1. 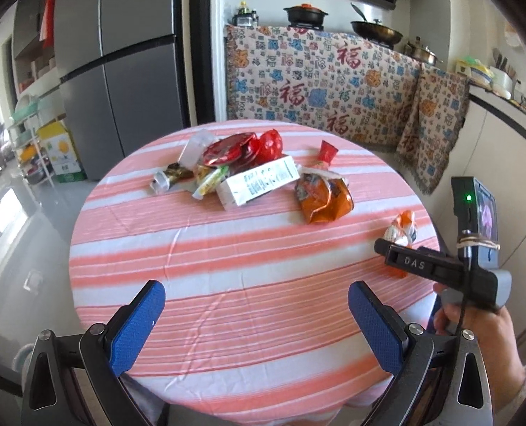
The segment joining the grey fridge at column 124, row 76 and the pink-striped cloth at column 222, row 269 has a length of 91.4 cm.
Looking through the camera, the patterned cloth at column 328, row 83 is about 79.7 cm away.
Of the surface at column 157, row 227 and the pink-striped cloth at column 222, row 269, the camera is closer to the pink-striped cloth at column 222, row 269.
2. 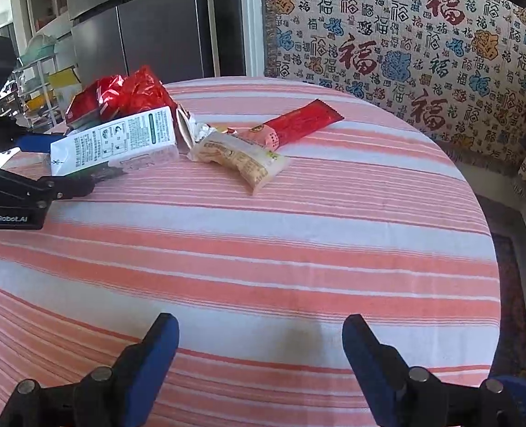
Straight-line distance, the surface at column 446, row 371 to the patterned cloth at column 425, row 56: 81.9 cm.
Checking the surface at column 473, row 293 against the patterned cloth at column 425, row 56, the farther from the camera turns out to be the patterned cloth at column 425, row 56.
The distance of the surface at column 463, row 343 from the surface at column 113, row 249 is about 22.3 cm.
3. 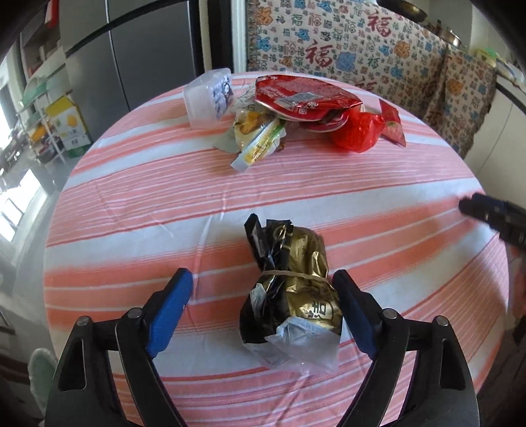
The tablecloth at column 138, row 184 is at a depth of 15.4 cm.
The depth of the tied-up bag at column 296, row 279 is 8.2 cm.
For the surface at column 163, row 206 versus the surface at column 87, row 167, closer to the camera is the surface at column 163, row 206.
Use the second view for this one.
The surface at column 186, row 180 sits 23.0 cm from the camera.
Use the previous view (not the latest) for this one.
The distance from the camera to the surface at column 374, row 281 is 14.9 cm.
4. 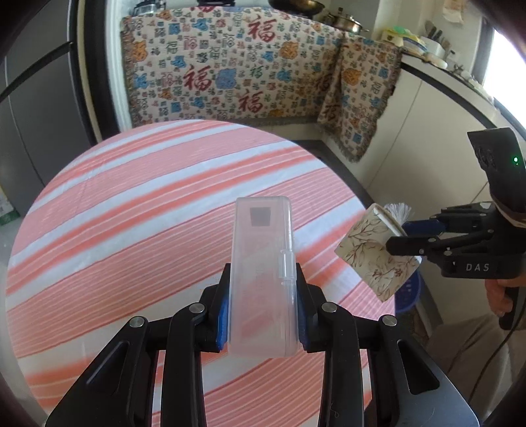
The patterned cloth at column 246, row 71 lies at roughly 66.0 cm from the camera.
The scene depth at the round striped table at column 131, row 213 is 22.4 cm.
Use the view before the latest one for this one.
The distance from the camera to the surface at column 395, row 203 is 14.4 cm.
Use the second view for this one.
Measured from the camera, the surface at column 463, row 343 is 11.3 cm away.
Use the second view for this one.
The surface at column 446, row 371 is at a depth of 10.3 cm.
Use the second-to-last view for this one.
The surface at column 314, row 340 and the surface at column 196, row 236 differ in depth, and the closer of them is the surface at column 314, row 340.
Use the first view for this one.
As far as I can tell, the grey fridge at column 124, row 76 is 62.2 cm from the camera.
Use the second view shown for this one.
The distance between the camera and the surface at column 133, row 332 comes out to 12.7 cm.
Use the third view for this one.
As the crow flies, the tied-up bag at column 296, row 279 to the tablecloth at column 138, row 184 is 15.1 cm.
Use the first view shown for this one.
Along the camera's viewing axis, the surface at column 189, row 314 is 17.7 cm out.
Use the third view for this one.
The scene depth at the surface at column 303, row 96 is 12.8 cm.
